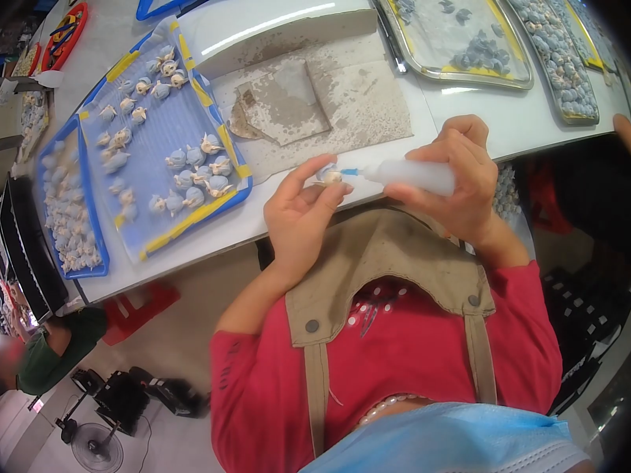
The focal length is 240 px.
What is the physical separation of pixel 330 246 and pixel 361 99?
18.9cm

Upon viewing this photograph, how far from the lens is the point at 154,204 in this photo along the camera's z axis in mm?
288

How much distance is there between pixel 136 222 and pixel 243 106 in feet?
0.805

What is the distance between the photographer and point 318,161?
0.231 metres

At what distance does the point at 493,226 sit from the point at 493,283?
71 mm

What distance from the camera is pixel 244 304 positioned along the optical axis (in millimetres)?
308

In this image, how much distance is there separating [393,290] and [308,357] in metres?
0.106

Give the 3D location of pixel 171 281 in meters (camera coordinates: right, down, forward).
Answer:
(-0.833, 0.255, 1.218)

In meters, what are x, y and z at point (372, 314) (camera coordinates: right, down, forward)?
(0.056, 0.076, 0.226)

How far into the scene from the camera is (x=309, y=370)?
0.187m

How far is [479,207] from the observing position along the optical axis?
16.2cm

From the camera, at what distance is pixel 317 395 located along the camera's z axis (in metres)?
0.169

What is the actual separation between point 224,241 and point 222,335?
13.9 centimetres

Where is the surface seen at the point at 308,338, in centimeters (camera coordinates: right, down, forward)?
(-0.6, 9.5, 21.2)

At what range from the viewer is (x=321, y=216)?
235mm

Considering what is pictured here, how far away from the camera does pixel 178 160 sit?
0.271m

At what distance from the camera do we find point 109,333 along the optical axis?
2.704 ft

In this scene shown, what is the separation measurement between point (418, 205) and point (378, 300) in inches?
4.07
